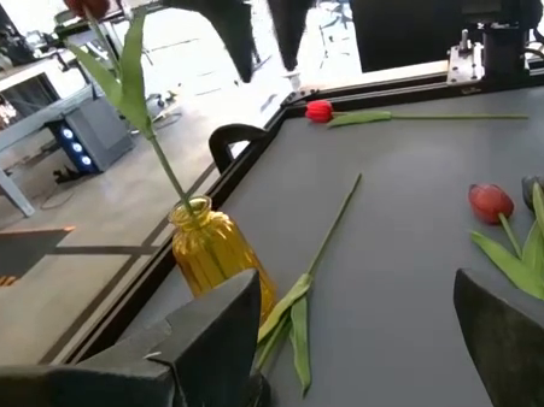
<question>Taking x as the pixel column, increasing rightward, which object would argmax over x return: the long leaf at pixel [299, 317] or the yellow vase?</question>
<answer>the long leaf</answer>
<question>Would telling the robot to swing its gripper rightward in the camera frame send it toward it or away from it, with respect to the yellow vase?</question>
<answer>away from it</answer>
<question>Imagine showing someone this image flipped left-to-right; which object would they see farther left, the broad green leaf at pixel [522, 276] or the long leaf at pixel [299, 317]?</question>
<answer>the broad green leaf</answer>
